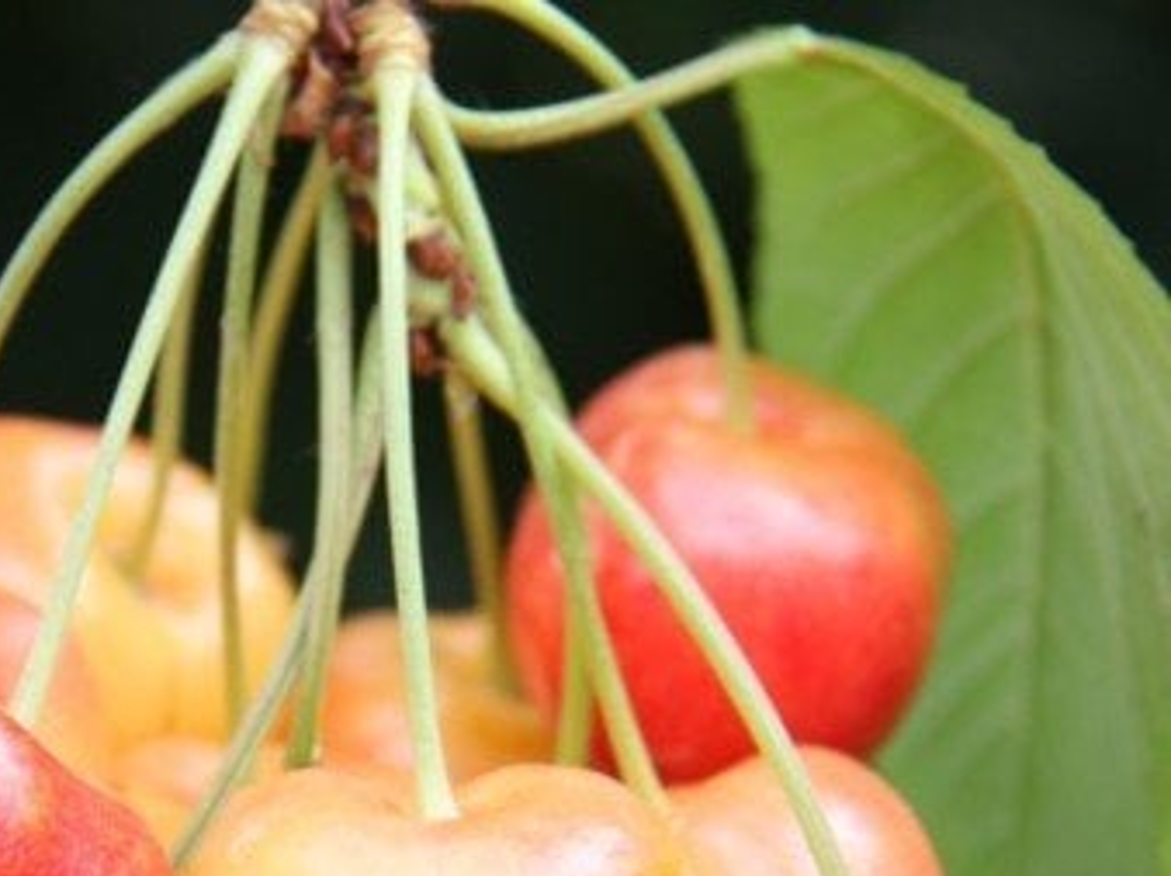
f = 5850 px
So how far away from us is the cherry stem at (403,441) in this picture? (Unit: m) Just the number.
0.278
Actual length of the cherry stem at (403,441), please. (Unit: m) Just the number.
0.036
